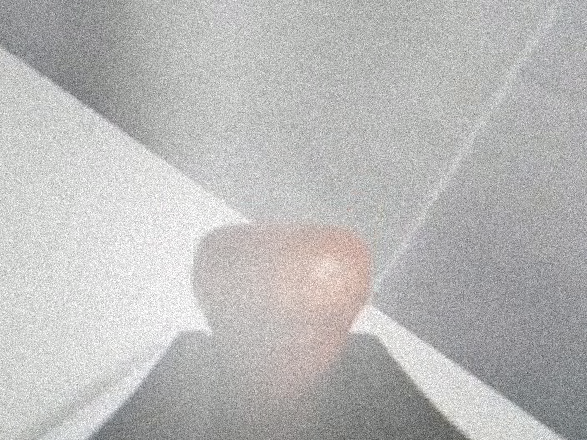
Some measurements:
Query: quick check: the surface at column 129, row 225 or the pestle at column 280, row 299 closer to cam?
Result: The closer one is the pestle at column 280, row 299.
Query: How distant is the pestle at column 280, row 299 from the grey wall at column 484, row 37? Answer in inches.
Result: Roughly 17.3 in.
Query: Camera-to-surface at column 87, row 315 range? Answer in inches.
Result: 18.1 in.
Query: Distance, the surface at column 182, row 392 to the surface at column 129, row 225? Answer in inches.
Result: Straight line: 17.3 in.
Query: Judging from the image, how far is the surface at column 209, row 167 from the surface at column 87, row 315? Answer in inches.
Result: My estimate is 9.7 in.
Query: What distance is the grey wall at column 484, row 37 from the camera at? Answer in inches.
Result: The depth is 20.1 in.
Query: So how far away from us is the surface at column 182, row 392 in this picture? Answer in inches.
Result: It's roughly 3.8 in from the lens.
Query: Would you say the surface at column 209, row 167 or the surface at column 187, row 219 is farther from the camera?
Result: That would be the surface at column 209, row 167.
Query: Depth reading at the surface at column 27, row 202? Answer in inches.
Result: Somewhere near 20.3 in.
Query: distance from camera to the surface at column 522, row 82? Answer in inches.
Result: Approximately 20.2 in.
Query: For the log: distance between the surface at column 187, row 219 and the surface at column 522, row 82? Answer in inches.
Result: The distance is about 9.1 in.
